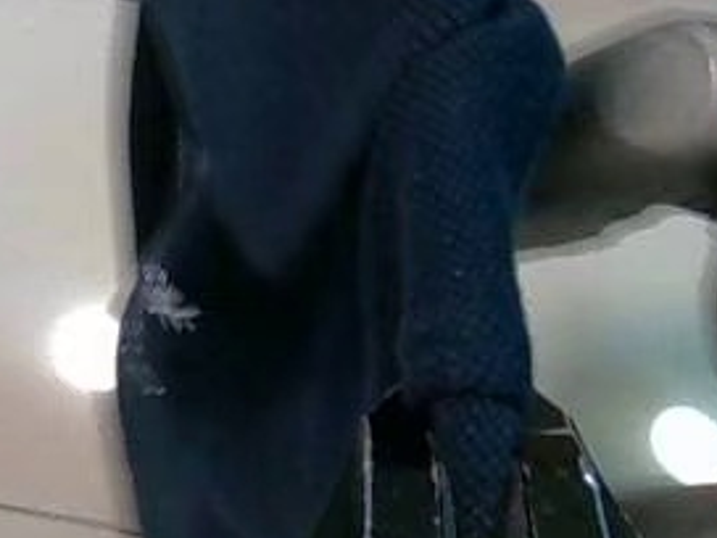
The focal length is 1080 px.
Prompt: Does the gap between the lens and the surface at (375, 1) exceed 20 centimeters? Return JSON.
Response: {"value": false}

Prompt: So which is further, the surface at (705, 162) or the surface at (412, 238)? Return JSON.
Response: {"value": "surface at (705, 162)"}

Prompt: Looking at this photo, what's the depth of the surface at (412, 9)? Measure in cm. Return JSON.
Response: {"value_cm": 9.8}

Prompt: What depth does the camera see the surface at (496, 470) at? Measure in cm. Return JSON.
Response: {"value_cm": 8.4}

Prompt: closest to cam between the surface at (568, 436) and the surface at (333, 162)? Return JSON.
Response: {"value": "surface at (568, 436)"}

